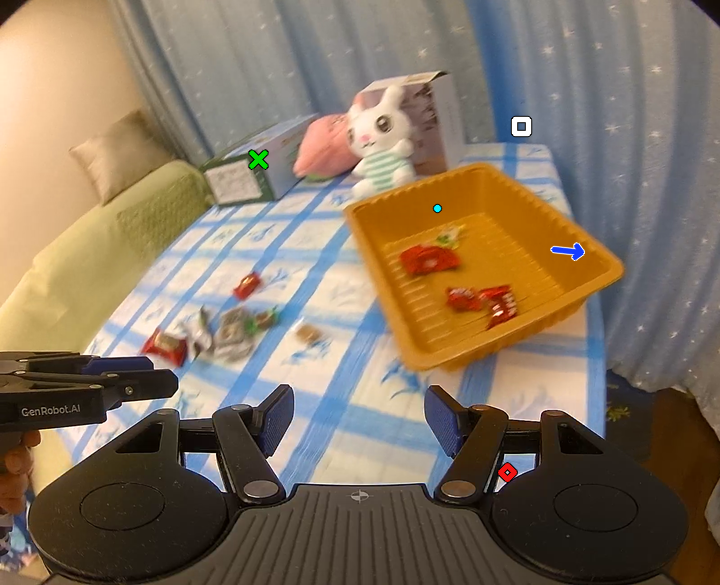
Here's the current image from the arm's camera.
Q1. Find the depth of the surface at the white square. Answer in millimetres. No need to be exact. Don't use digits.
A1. six hundred six millimetres

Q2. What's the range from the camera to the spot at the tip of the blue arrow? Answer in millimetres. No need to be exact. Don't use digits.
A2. two hundred seventy-three millimetres

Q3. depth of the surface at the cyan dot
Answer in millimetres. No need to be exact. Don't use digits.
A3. four hundred thirty-seven millimetres

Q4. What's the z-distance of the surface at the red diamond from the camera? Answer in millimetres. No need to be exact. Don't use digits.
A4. two hundred five millimetres

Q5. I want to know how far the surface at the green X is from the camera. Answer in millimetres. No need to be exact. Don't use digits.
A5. six hundred twenty-five millimetres

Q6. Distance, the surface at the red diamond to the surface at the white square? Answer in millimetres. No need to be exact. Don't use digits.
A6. seven hundred nine millimetres

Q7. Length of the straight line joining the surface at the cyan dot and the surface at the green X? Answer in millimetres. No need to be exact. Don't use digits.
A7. four hundred four millimetres

